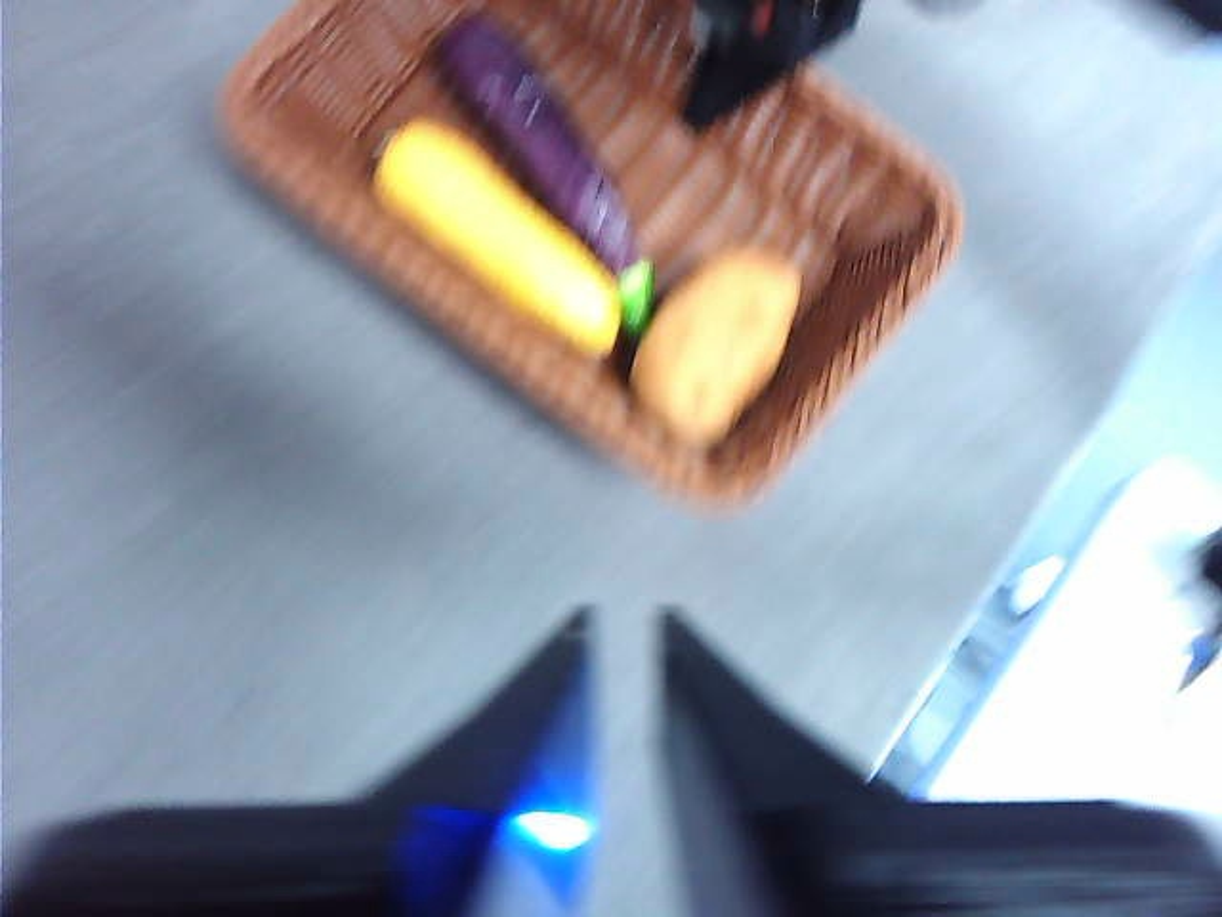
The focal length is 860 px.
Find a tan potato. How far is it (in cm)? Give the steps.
Position in the image: (715, 346)
Opposite edges: (665, 300), (770, 379)
Apparent size = sqrt((770 - 665)^2 + (379 - 300)^2) = 131 px
Real size ≈ 7.2 cm
Depth = focal length * real size / apparent size = 860 * 7.2 / 131 = 47.3 cm
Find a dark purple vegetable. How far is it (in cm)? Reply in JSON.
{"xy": [545, 153], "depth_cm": 47.0}
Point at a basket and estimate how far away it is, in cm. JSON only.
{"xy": [285, 153], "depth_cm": 44.1}
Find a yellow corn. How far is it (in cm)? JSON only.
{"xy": [487, 230], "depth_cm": 45.0}
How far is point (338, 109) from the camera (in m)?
0.480
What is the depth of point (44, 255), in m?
0.458
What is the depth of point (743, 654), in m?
0.456
